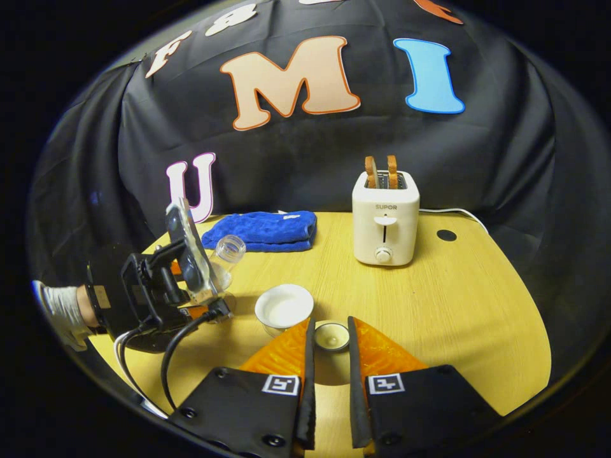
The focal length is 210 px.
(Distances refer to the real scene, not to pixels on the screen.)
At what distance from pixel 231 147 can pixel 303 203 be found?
359 millimetres

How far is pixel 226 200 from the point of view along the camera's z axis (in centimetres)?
80.8

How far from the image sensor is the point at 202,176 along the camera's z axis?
750 mm

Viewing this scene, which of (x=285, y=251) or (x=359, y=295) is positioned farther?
(x=285, y=251)

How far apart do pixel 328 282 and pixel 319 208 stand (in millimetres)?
373

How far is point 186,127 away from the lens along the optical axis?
0.62m

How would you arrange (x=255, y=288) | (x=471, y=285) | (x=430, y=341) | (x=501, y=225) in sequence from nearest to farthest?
(x=430, y=341) < (x=471, y=285) < (x=255, y=288) < (x=501, y=225)

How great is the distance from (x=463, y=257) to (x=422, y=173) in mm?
288

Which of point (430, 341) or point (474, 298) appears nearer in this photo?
point (430, 341)

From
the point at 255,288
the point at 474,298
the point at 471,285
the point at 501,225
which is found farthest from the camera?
the point at 501,225

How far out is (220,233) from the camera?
593mm

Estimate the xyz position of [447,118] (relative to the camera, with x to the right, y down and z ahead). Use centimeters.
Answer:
(36.4, -34.6, 37.0)

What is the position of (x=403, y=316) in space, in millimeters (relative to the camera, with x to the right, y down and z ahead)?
(152, 160, 271)

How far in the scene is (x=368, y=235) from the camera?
1.209 feet

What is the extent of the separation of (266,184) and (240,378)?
2.300ft

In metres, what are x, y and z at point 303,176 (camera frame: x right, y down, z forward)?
(-0.008, -0.196, 0.653)

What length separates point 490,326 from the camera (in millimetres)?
186

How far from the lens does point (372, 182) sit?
40.0cm

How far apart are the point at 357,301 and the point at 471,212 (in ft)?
1.60

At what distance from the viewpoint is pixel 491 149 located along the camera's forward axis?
0.35 meters

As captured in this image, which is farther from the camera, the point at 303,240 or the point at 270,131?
the point at 270,131

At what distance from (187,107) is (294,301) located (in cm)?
83.6

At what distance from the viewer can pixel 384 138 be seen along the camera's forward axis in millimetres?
492
